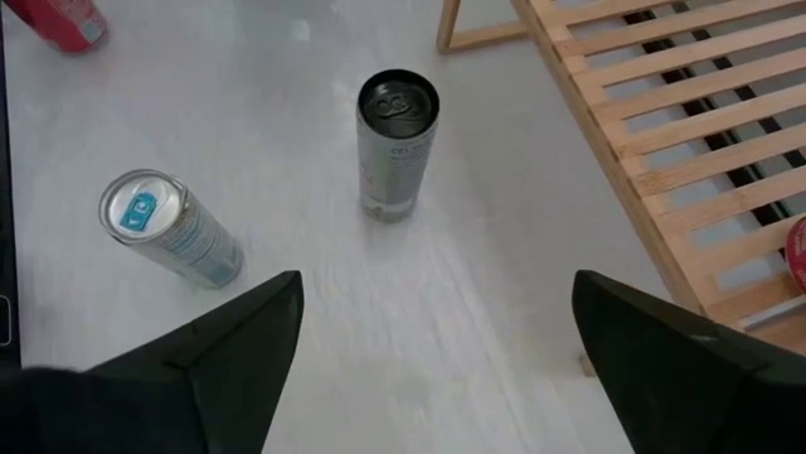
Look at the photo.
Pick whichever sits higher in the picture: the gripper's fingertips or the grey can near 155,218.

the grey can near 155,218

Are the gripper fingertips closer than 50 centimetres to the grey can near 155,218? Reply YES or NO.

YES

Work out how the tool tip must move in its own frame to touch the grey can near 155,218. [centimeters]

left 16.7 centimetres, down 2.9 centimetres and forward 14.7 centimetres

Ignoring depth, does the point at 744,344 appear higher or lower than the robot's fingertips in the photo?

lower

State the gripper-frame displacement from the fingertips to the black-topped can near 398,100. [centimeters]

left 1.3 centimetres, up 3.9 centimetres and forward 19.3 centimetres

